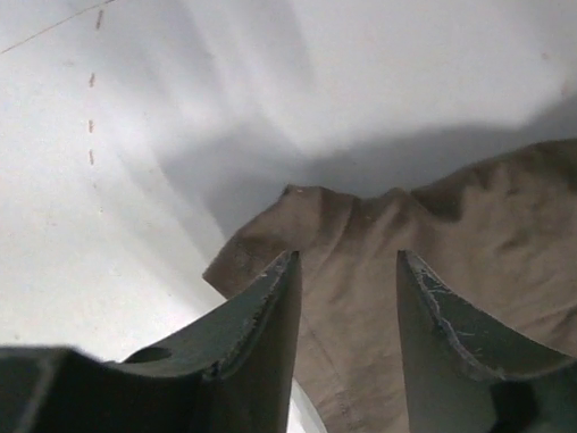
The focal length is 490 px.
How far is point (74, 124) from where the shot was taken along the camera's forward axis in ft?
0.57

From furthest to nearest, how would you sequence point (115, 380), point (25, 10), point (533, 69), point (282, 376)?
point (533, 69) → point (25, 10) → point (282, 376) → point (115, 380)

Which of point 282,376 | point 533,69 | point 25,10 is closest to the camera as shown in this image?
point 282,376

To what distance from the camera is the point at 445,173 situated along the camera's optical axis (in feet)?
0.65

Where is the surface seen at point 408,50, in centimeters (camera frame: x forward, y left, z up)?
(17.6, -4.5, 6.2)

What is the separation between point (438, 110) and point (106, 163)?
0.412 feet

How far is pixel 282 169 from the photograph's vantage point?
0.19 m

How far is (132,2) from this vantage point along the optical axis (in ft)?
0.53

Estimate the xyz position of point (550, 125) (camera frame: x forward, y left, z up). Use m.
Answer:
(0.194, -0.112, 0.039)

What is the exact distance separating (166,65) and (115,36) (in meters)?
0.02

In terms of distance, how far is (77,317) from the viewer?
0.671 feet

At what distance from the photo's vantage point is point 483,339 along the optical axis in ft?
0.26

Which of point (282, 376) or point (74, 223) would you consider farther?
point (74, 223)

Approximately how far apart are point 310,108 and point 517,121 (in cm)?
8.7

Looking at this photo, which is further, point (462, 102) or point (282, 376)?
point (462, 102)

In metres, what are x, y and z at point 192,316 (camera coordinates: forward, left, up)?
(0.211, 0.039, -0.041)

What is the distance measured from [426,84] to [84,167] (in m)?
0.13

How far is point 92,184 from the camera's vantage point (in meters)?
0.18

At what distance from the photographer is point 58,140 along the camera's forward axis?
0.18m

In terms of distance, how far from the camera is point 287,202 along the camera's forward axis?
188mm

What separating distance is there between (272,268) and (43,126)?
0.327 feet

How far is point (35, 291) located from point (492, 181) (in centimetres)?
18.1

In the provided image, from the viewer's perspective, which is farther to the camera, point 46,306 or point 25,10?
point 46,306
